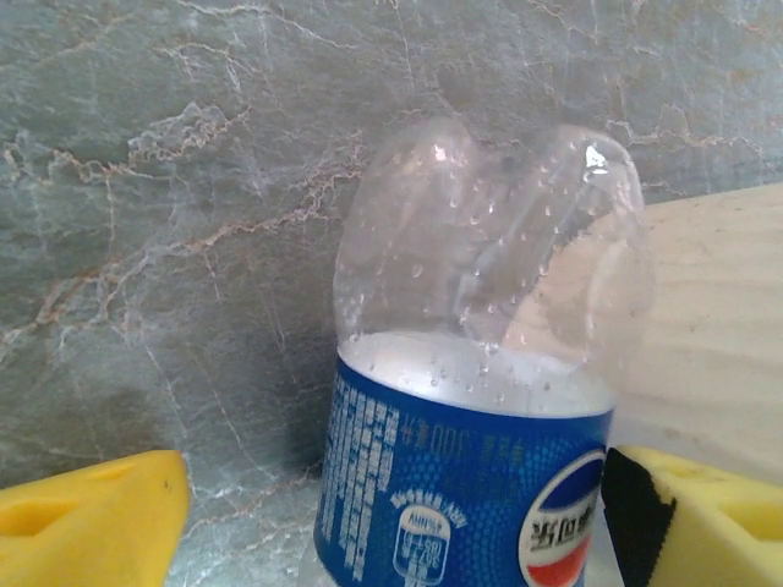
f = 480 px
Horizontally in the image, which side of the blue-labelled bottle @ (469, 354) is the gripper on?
Left

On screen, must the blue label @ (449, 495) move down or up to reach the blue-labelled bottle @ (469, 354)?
Up

